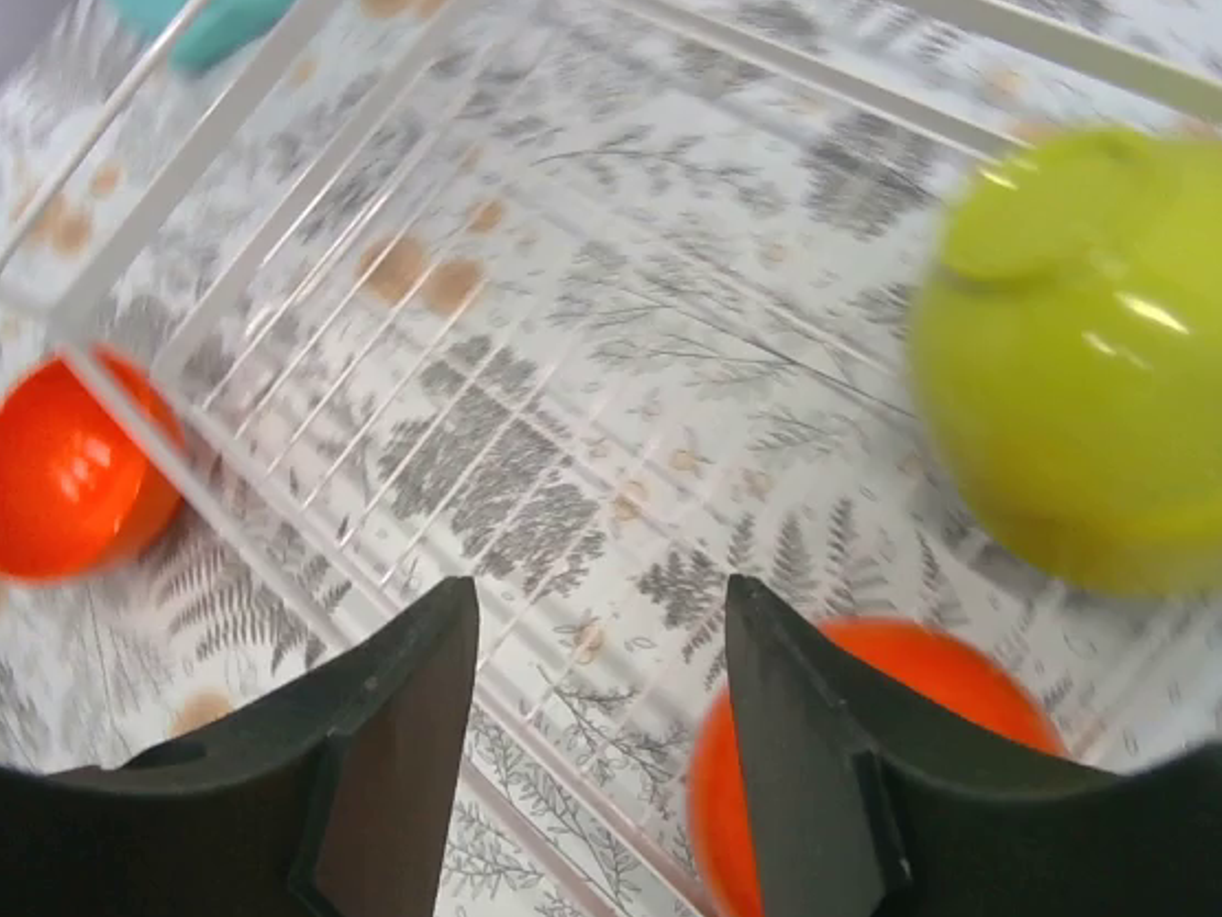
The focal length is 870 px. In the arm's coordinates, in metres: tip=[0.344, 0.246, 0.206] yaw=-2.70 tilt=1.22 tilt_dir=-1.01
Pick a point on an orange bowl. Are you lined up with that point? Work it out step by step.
Orange bowl: pixel (67, 498)
Where the gripper would land, going straight down: (760, 692)
Error right in the picture ≈ -0.331 m
Error up in the picture ≈ 0.099 m
Picture right, in the arm's axes = (cos(yaw), sin(yaw)) = (cos(-2.70), sin(-2.70)) = (-0.904, -0.427)
Picture up, in the arm's axes = (-sin(yaw), cos(yaw)) = (0.427, -0.904)
Move = error right × picture right + error up × picture up = -0.331 × (-0.904, -0.427) + 0.099 × (0.427, -0.904) = (0.341, 0.052) m
Target = tip + move = (0.344, 0.246) + (0.341, 0.052) = (0.685, 0.298) m
Length of the move = √(0.341² + 0.052²) = 0.345 m
Lined up (within 0.02 m)? 0.345 ≥ 0.02, so no
